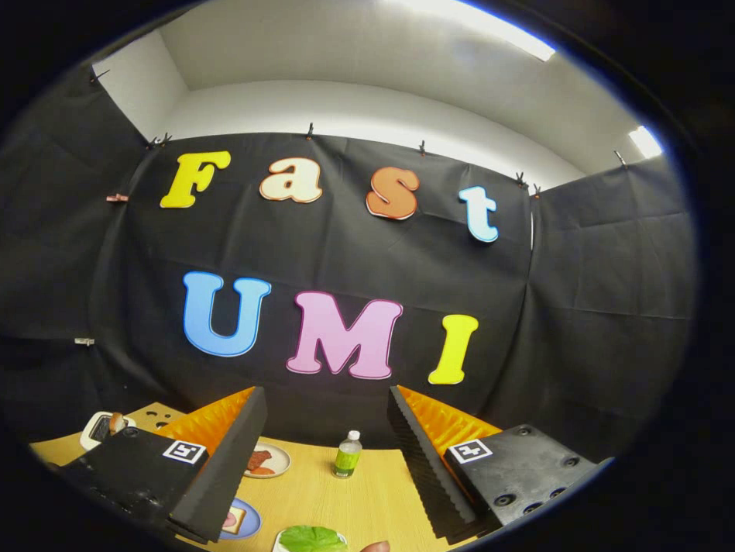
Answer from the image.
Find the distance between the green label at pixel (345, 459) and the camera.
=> 49.0 centimeters
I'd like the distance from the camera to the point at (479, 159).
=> 123.7 centimeters
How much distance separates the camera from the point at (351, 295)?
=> 83.7 centimeters
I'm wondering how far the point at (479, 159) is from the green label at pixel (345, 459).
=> 167.5 centimeters
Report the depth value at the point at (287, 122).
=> 110.9 centimeters
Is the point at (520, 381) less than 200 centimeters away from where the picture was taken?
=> Yes
